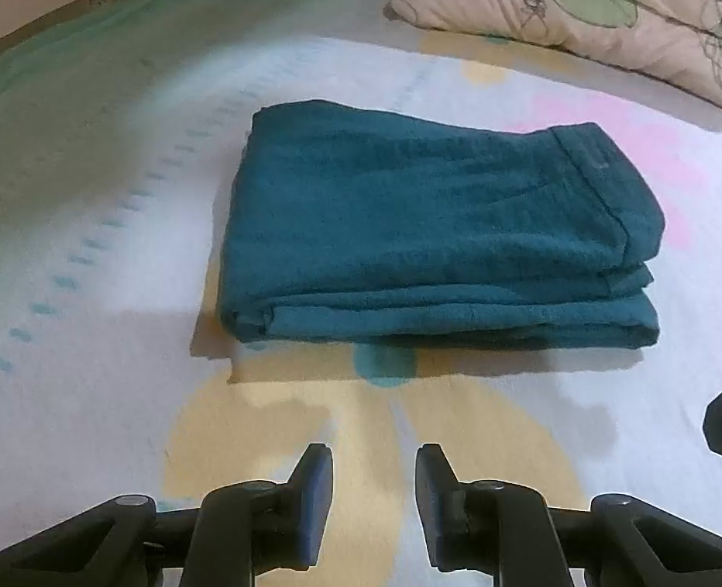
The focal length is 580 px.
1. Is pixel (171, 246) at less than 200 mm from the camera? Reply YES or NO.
NO.
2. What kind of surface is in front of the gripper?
A bed with a flower-patterned sheet
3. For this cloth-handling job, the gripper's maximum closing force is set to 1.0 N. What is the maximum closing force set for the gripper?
The maximum closing force is set to 1.0 N.
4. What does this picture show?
A folded teal garment lies on a flower-patterned bedsheet in front of a black two-fingered gripper.
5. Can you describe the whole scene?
A neatly folded teal garment rests on a pale bedsheet printed with large yellow and pink flowers. Two black gripper fingers reach in from the bottom edge, and part of a cream patterned fabric item, perhaps a pillow, shows at the top right.
